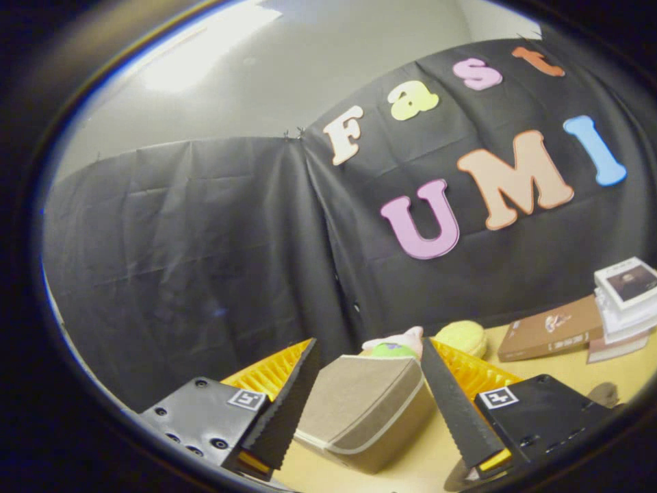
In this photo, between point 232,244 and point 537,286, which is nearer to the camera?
point 537,286

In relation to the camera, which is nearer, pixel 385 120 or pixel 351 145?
pixel 385 120

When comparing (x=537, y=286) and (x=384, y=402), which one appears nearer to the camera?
(x=384, y=402)

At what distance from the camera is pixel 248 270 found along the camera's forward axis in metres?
0.95

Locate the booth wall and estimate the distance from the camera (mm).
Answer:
[207, 260], 869 mm

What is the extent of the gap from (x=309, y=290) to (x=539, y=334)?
3.065 feet

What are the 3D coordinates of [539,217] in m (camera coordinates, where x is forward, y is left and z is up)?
(0.488, -0.677, 0.124)

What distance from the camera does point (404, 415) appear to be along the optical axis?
27.4cm

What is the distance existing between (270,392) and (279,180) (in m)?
1.24

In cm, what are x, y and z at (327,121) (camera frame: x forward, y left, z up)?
(121.5, 5.4, 89.7)

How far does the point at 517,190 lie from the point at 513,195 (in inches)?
0.97

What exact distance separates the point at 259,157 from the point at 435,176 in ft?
3.18

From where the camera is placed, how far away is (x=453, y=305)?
0.76 m

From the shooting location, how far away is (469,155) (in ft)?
2.14

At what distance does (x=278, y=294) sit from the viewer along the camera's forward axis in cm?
97.7

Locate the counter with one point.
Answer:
[570,370]

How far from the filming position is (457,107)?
0.64 m

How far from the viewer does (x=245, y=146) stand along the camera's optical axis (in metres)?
1.16

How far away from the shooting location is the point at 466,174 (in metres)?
0.67
